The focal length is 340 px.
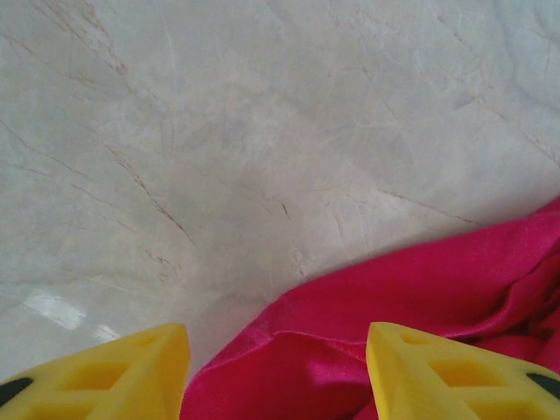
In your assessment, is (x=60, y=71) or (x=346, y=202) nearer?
(x=60, y=71)

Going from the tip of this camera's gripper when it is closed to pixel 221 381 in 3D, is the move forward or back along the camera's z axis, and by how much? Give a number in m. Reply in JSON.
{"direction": "forward", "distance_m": 0.033}

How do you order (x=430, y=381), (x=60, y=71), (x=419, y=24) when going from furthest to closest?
1. (x=419, y=24)
2. (x=60, y=71)
3. (x=430, y=381)

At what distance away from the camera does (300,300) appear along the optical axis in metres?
0.136

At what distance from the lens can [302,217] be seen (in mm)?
138

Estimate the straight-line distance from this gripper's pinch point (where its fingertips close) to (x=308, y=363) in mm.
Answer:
53

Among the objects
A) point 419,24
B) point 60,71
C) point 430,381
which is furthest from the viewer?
point 419,24

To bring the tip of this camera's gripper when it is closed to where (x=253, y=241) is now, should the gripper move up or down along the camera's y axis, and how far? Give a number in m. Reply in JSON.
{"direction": "up", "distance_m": 0.023}

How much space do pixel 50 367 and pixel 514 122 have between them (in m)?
0.185

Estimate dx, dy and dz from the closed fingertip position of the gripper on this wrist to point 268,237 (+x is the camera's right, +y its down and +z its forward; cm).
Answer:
(-0.3, -2.5, 4.4)

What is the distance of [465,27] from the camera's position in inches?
5.42

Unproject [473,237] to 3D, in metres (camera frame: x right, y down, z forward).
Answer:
(0.086, 0.011, 0.148)

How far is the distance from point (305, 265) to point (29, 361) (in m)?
0.111

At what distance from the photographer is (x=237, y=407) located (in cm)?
13.1

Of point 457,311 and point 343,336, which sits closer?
point 343,336

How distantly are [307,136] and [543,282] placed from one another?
12.6cm

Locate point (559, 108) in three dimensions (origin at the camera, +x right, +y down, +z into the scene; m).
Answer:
(0.128, -0.046, 0.153)

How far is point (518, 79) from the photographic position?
0.147 m

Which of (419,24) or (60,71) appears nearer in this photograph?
(60,71)

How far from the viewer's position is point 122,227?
12.6 cm

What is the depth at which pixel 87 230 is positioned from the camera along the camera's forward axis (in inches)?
4.85

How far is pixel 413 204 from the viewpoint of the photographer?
147 mm

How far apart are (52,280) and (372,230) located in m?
0.125

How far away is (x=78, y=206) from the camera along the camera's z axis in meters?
0.121

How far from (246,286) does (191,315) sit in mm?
25

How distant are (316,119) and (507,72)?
8.7cm

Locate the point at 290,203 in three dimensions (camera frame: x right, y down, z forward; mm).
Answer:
(6, -3, 136)
